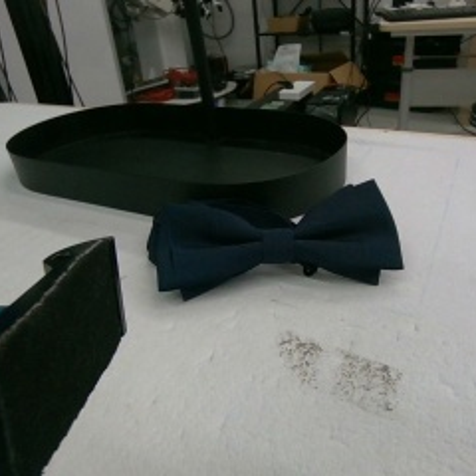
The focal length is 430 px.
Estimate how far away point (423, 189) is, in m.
0.304
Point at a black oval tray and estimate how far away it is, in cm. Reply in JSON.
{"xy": [133, 157], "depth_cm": 39.3}
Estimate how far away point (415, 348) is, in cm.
17.7
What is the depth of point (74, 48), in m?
2.208
